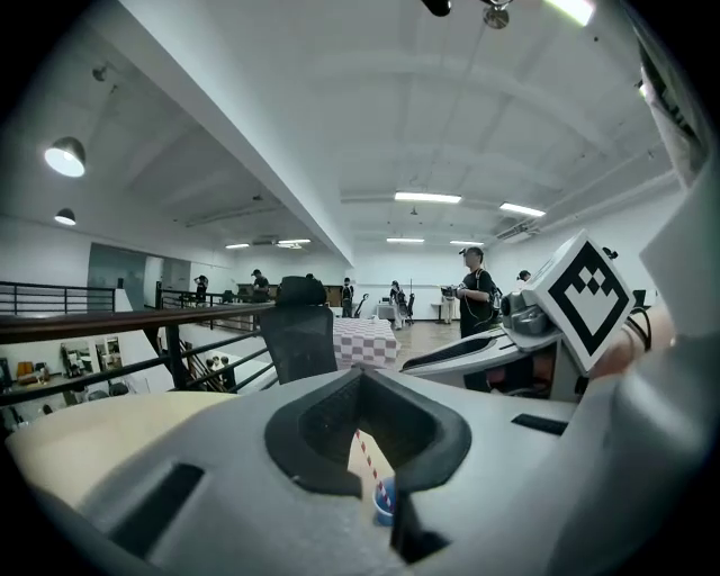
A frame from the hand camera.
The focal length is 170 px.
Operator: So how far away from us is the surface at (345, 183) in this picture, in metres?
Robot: around 3.568 metres
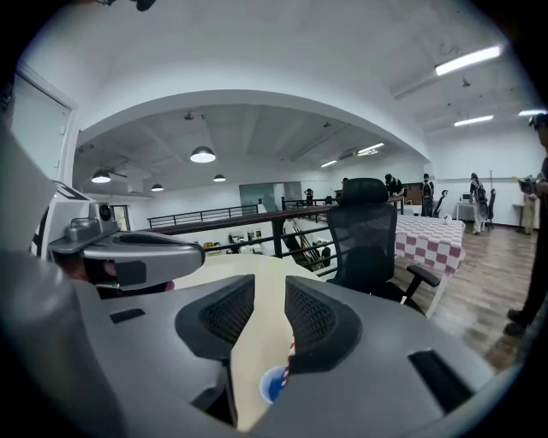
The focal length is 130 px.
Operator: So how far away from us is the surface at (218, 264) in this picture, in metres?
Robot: around 0.722 metres
